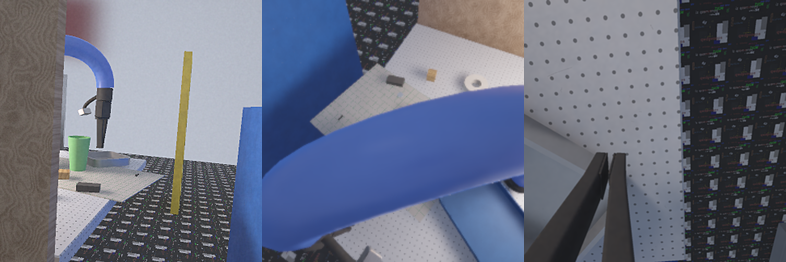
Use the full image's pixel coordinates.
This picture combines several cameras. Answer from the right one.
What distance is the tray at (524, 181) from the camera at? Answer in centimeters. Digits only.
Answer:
18.2
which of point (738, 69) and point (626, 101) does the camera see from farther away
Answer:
point (738, 69)
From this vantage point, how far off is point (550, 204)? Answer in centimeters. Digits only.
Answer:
19.5
